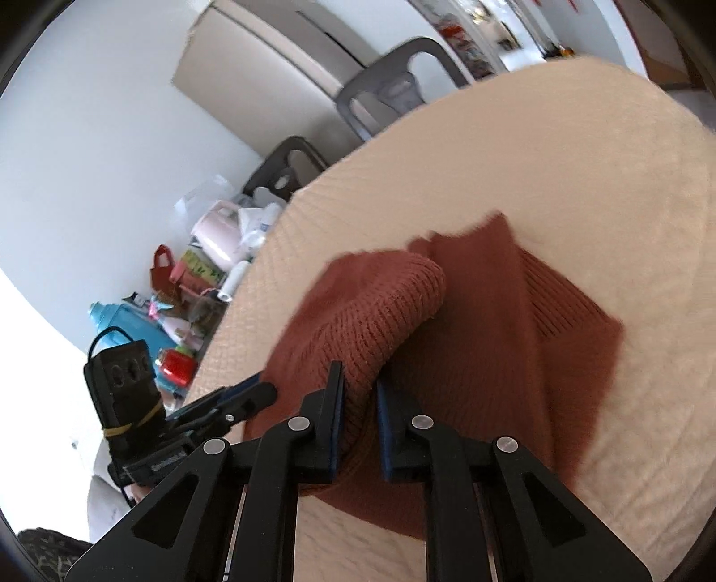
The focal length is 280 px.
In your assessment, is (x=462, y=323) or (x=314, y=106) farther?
(x=314, y=106)

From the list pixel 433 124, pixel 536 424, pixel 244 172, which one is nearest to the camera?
pixel 536 424

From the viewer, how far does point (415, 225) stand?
10.69 inches

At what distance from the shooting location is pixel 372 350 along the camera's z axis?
4.63 inches

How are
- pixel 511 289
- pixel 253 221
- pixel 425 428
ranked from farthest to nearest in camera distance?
pixel 253 221 → pixel 511 289 → pixel 425 428

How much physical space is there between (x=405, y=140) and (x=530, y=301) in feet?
1.507

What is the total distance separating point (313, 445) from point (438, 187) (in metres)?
0.292

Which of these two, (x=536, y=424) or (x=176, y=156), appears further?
(x=176, y=156)

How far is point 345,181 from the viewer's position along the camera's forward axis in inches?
21.75

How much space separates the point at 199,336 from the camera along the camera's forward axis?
0.692 meters

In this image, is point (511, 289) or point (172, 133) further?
point (172, 133)

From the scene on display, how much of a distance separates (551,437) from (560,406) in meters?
0.015

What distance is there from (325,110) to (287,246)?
0.971 m

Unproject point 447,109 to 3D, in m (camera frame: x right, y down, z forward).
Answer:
(0.177, -0.369, 0.420)

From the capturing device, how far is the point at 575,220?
0.139 meters

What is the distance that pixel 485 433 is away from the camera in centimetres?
10.9

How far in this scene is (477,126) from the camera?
30.6 cm

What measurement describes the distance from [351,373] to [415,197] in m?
0.256

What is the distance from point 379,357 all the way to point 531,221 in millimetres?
154

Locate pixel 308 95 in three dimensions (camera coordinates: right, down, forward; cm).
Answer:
(-23.1, -98.4, 104.1)

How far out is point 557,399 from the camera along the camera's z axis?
0.097 m

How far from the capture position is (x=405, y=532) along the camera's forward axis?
0.103 metres

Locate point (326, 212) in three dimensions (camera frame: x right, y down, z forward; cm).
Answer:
(-5.5, -16.5, 49.8)
